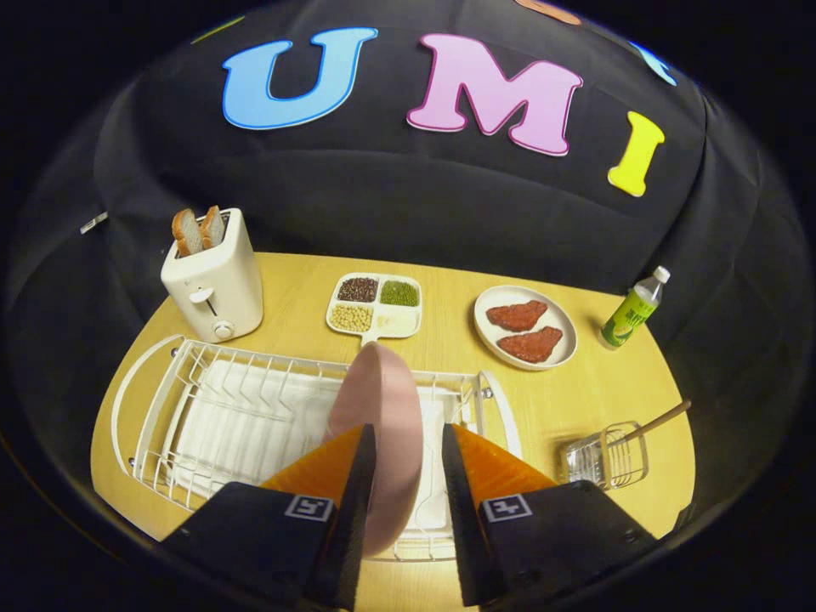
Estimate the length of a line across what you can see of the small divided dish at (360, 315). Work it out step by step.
Physical size ≈ 16.4 cm
Opposite edges: (326, 308), (422, 308)
Apparent size = 422 - 326 = 96 px
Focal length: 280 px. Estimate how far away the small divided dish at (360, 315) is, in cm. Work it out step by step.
Distance from the camera = focal length * physical size / apparent size = 280 * 16.4 / 96 = 47.8 cm
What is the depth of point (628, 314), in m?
0.408
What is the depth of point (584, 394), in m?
0.389
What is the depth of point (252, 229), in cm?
55.4
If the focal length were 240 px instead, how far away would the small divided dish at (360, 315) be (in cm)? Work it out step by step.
Distance from the camera = focal length * physical size / apparent size = 240 * 16.4 / 96 = 41.0 cm
